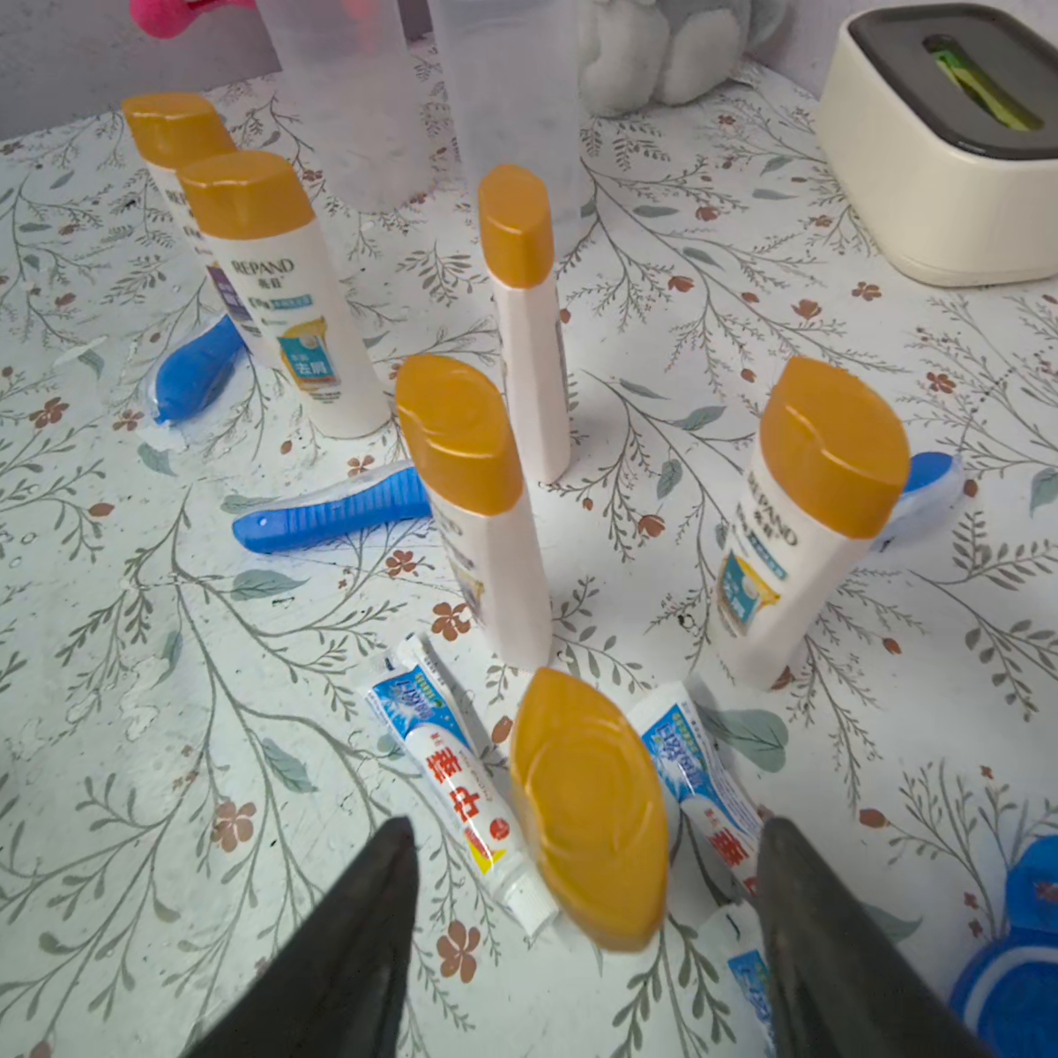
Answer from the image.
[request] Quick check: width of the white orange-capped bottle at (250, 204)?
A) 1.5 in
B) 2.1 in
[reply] A) 1.5 in
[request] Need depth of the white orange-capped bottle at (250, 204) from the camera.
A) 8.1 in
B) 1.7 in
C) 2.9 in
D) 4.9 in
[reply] A) 8.1 in
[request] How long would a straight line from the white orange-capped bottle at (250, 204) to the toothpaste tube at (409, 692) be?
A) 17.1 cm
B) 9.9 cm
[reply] A) 17.1 cm
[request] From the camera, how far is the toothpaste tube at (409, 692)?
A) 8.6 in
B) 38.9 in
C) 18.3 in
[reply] A) 8.6 in
